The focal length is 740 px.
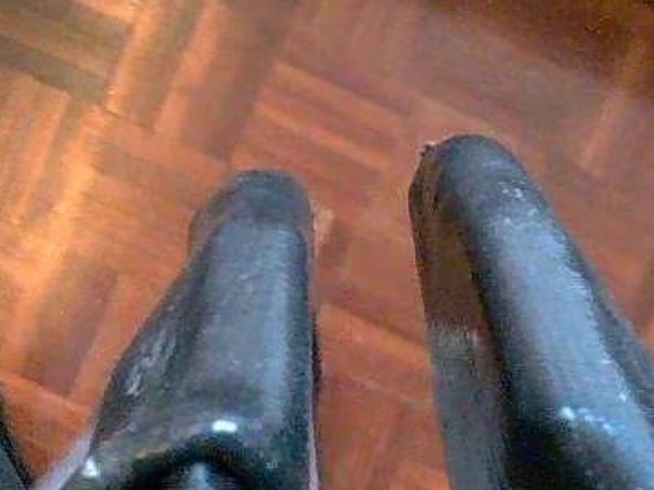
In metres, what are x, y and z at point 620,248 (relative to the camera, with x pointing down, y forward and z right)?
(0.004, 0.678, 0.275)

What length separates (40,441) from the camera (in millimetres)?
688

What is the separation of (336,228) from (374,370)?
13.8cm

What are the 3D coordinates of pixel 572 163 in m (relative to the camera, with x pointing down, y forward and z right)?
(-0.075, 0.672, 0.227)

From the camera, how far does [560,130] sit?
2.195 ft

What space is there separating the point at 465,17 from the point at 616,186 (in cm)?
20.9

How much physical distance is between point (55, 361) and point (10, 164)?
0.609 feet

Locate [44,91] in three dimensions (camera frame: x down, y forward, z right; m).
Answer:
(-0.139, 0.677, -0.258)

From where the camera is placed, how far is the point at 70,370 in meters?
0.685

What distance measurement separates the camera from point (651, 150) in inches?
26.39

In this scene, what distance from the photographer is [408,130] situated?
67.1 centimetres

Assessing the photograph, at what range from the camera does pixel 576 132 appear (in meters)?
0.669

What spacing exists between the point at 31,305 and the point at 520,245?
682 mm

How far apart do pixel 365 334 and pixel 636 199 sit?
283 mm

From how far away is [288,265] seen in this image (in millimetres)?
68

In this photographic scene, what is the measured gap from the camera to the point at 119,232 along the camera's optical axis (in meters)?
0.679

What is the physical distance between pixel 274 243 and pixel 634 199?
26.49 inches

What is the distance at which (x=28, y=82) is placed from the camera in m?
0.677
